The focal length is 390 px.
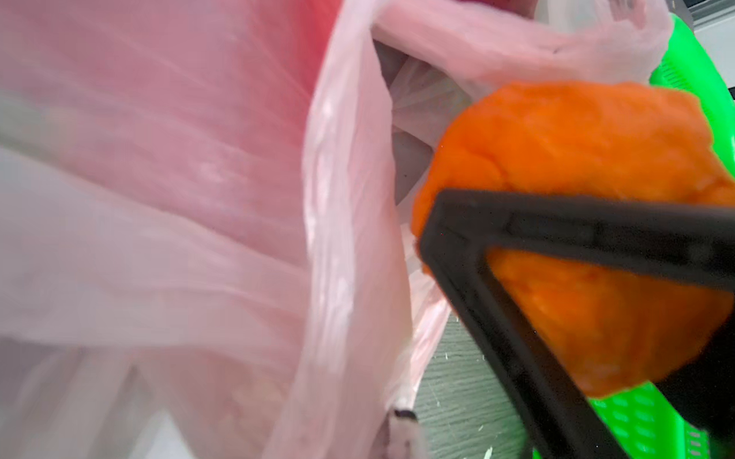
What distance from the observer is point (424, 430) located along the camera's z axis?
0.702ft

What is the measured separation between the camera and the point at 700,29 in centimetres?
73.0

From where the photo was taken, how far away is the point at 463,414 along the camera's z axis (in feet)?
0.769

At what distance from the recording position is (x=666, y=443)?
188 mm

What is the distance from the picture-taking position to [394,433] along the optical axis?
8.6 cm
